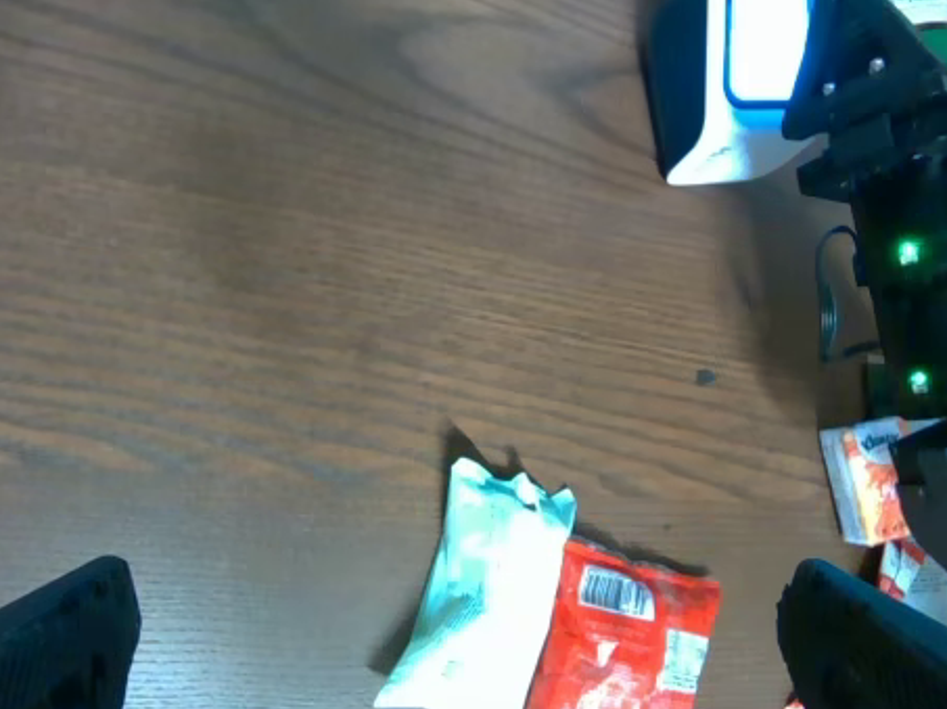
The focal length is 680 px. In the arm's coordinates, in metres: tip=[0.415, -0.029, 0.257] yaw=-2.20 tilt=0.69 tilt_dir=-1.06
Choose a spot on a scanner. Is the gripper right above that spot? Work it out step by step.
Scanner: at (730, 74)
Spot straight below the gripper: (276, 500)
Error right in the image ≈ 0.230 m
Error up in the image ≈ 0.238 m
Image right, in the arm's axes = (cos(yaw), sin(yaw)) = (cos(-2.20), sin(-2.20)) = (-0.589, -0.808)
Image up, in the arm's axes = (-sin(yaw), cos(yaw)) = (0.808, -0.589)
Move = error right × image right + error up × image up = 0.230 × (-0.589, -0.808) + 0.238 × (0.808, -0.589) = (0.057, -0.326) m
New position = tip + move = (0.415, -0.029) + (0.057, -0.326) = (0.472, -0.355) m
Length of the move = √(0.057² + (-0.326)²) = 0.331 m
Lined up (within 0.02 m)? 0.331 ≥ 0.02, so no
